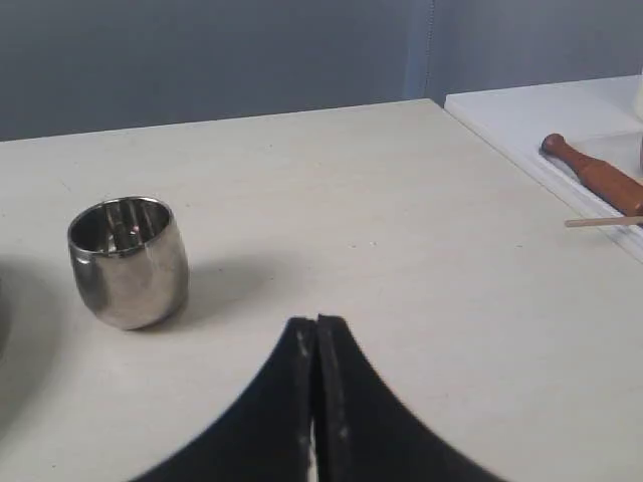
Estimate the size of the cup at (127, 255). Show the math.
Physical size ~ 9.1 cm
Endpoints: (113, 200), (145, 326)
Size in the image = sqrt((145 - 113)**2 + (326 - 200)**2) = 130 px
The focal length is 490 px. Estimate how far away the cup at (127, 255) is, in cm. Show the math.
Distance from the camera = focal length * physical size / size in the image = 490 * 9.1 / 130 = 34.3 cm
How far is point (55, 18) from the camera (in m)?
0.77
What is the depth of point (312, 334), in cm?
10.4
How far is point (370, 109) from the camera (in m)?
0.69
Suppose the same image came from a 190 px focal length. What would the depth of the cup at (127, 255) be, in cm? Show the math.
Distance from the camera = focal length * physical size / size in the image = 190 * 9.1 / 130 = 13.3 cm
